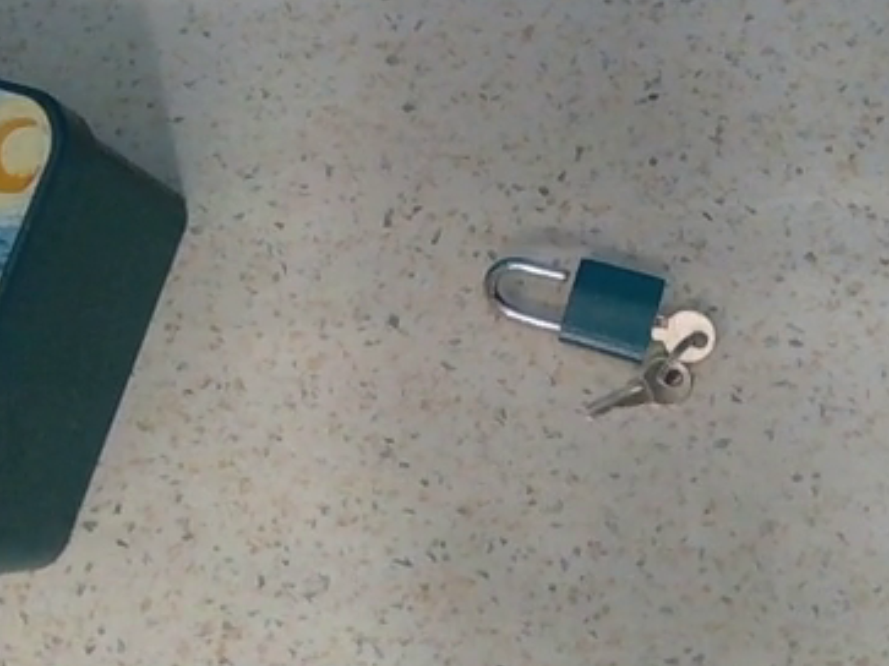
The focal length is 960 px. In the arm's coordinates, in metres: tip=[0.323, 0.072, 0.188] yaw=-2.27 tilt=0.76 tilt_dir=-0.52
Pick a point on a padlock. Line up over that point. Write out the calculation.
Padlock: pixel (579, 302)
Going straight down, the gripper lands at: (566, 552)
Error right in the picture: about 0.007 m
Error up in the picture: about 0.068 m
Picture right, in the arm's axes = (cos(yaw), sin(yaw)) = (cos(-2.27), sin(-2.27)) = (-0.644, -0.765)
Picture up, in the arm's axes = (-sin(yaw), cos(yaw)) = (0.765, -0.644)
Move = error right * picture right + error up * picture up = 0.007 * (-0.644, -0.765) + 0.068 * (0.765, -0.644) = (0.048, -0.049) m
Goal = tip + move = (0.323, 0.072) + (0.048, -0.049) = (0.371, 0.023) m
Length of the move = sqrt(0.048^2 + (-0.049)^2) = 0.069 m
Lined up before moving (within 0.02 m)? 0.069 >= 0.02, so no
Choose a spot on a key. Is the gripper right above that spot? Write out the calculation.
Key: pixel (647, 383)
Going straight down, the gripper lands at: (566, 552)
Error right in the picture: about 0.025 m
Error up in the picture: about 0.045 m
Picture right, in the arm's axes = (cos(yaw), sin(yaw)) = (cos(-2.27), sin(-2.27)) = (-0.644, -0.765)
Picture up, in the arm's axes = (-sin(yaw), cos(yaw)) = (0.765, -0.644)
Move = error right * picture right + error up * picture up = 0.025 * (-0.644, -0.765) + 0.045 * (0.765, -0.644) = (0.018, -0.048) m
Goal = tip + move = (0.323, 0.072) + (0.018, -0.048) = (0.341, 0.024) m
Length of the move = sqrt(0.018^2 + (-0.048)^2) = 0.051 m
Lined up (within 0.02 m)? 0.051 >= 0.02, so no
